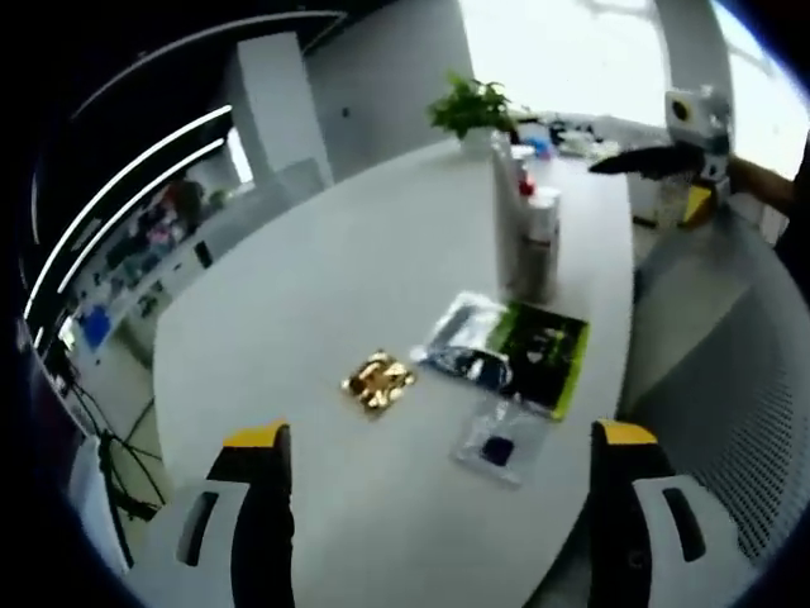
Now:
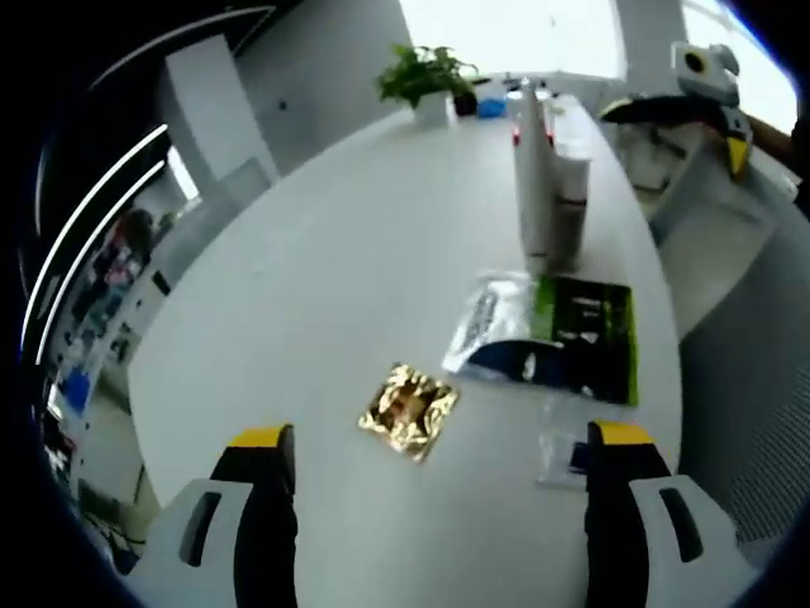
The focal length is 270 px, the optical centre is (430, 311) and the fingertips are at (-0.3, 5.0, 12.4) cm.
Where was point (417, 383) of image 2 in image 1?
[389, 366]
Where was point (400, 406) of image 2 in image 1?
[372, 380]
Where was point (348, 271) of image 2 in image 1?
[364, 276]
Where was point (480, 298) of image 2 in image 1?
[455, 311]
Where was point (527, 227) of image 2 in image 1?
[497, 259]
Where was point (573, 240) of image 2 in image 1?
[541, 275]
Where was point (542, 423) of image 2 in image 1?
[473, 414]
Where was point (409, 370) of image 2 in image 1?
[387, 356]
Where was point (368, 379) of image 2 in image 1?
[355, 356]
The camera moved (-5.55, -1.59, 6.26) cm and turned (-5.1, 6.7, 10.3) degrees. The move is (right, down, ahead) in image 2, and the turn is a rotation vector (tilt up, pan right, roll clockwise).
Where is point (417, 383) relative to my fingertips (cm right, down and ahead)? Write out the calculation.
Match in image 1: (389, 366)
Lens distortion: small
Without the rotation = (389, 366) rotated by (5.1, -6.7, -10.3) degrees = (366, 352)
Parallax in x = 366 - 417 = -51 px
Pixels from centre = 366 - 430 = -64 px
Depth = (focal length · move right - pixels from centre · move ahead) / parallax = (270 · (-5.55) - (-64) · 6.26) / (-51) = (-1498.5 - (-400.64)) / (-51) = -1097.86 / (-51) = 21.5 cm
Right of the camera = (x - centre x) · depth / focal length = (417 - 430) · 21.5 / 270 = -1.0 cm
Down from the camera = (y - centre y) · depth / focal length = (383 - 311) · 21.5 / 270 = 5.7 cm
Offset = (right, down, depth) - fingertips = (-1.0, 5.7, 21.5) - (-0.3, 5.0, 12.4) = (-0.7, 0.7, 9.1) cm
Between the fingers? no
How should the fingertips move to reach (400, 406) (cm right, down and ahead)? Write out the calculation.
Match in image 1: (372, 380)
Lens distortion: small
Without the rotation = (372, 380) rotated by (5.1, -6.7, -10.3) degrees = (351, 369)
Parallax in x = 351 - 400 = -49 px
Pixels from centre = 351 - 430 = -79 px
Depth = (focal length · move right - pixels from centre · move ahead) / parallax = (270 · (-5.55) - (-79) · 6.26) / (-49) = (-1498.5 - (-494.54)) / (-49) = -1003.96 / (-49) = 20.5 cm
Right of the camera ≈ -2.4 cm
Down from the camera ≈ 7.5 cm
Offset = (right, down, depth) - fingertips = (-2.4, 7.5, 20.5) - (-0.3, 5.0, 12.4) = (-2.1, 2.5, 8.1) cm
Between the fingers? no
